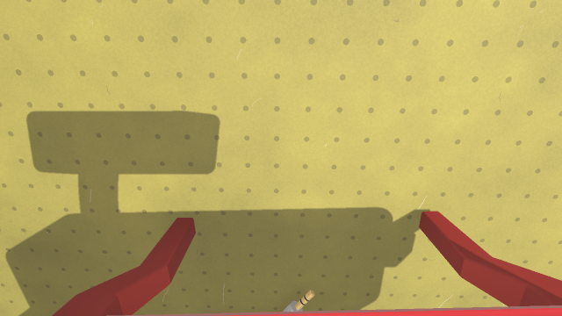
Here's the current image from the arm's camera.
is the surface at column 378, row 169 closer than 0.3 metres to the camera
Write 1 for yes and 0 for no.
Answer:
1
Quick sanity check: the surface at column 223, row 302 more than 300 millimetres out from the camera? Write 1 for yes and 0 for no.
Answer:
0
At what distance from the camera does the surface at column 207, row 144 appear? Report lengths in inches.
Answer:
roughly 4.5 inches
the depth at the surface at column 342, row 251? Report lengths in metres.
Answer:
roughly 0.135 metres
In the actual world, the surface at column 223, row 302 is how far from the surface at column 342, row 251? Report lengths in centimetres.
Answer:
roughly 7.3 centimetres
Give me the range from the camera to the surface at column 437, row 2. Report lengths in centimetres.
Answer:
roughly 9.2 centimetres
